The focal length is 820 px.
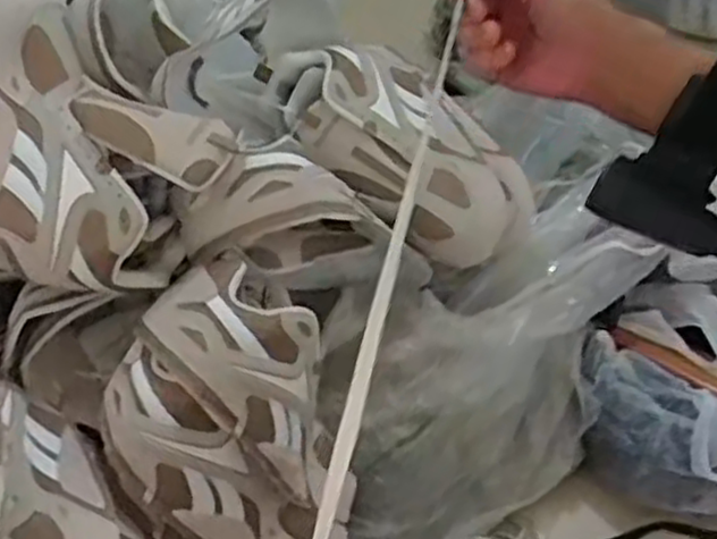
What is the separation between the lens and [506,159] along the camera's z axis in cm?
82.5

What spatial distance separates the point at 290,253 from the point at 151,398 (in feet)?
0.57

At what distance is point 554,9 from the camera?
0.43 meters

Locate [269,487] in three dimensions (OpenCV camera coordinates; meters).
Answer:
(-0.071, 0.174, 0.666)

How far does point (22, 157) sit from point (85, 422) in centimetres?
22.3

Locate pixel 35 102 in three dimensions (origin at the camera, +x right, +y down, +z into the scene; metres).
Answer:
(-0.244, -0.126, 0.628)

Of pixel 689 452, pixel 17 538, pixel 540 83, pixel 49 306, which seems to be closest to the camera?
pixel 540 83

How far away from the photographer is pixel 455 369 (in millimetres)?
757

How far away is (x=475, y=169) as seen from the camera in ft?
2.63

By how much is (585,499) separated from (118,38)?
2.161 ft

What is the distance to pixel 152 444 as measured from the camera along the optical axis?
623 mm

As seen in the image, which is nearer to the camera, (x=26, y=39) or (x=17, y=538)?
(x=17, y=538)

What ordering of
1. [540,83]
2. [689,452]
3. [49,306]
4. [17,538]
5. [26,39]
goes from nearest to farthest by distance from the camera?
[540,83] → [17,538] → [26,39] → [49,306] → [689,452]

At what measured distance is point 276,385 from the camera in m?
0.64

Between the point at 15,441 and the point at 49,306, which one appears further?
the point at 49,306

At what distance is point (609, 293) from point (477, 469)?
0.21 metres

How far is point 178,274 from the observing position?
70.4 centimetres

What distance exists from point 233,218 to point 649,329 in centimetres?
46.7

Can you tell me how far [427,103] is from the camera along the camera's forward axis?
77.7 centimetres

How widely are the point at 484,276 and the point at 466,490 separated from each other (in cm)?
21.8

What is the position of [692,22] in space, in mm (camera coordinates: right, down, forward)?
(605, -448, 1467)

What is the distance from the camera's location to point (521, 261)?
846mm

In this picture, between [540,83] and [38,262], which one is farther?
[38,262]
